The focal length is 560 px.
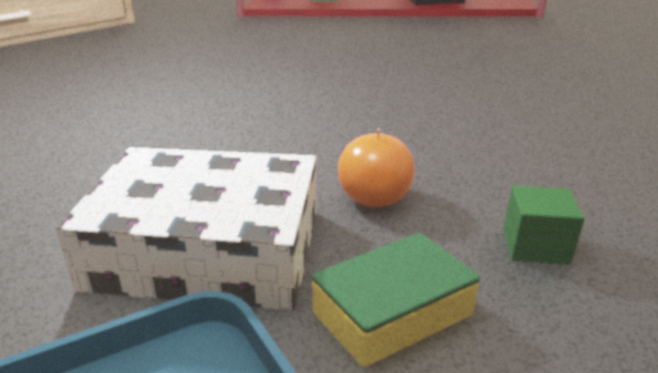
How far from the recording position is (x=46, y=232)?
54.4cm

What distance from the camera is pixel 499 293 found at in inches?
18.63

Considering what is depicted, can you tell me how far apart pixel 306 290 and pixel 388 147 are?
0.171 metres

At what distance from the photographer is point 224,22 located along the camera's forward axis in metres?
1.299

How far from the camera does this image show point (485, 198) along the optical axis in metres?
0.608

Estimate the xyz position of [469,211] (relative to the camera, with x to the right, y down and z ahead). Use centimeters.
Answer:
(14.5, 2.6, 58.6)

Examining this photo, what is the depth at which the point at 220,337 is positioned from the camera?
41.8 cm

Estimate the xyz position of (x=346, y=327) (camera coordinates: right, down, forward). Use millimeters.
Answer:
(13, 103, 402)

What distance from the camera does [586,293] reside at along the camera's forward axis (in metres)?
0.475

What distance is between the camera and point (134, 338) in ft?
1.326

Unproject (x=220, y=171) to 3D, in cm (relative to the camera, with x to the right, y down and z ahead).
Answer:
(-10.2, -1.4, 51.7)

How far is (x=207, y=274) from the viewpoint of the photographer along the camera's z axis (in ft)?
1.443

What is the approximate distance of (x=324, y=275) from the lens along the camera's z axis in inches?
16.82
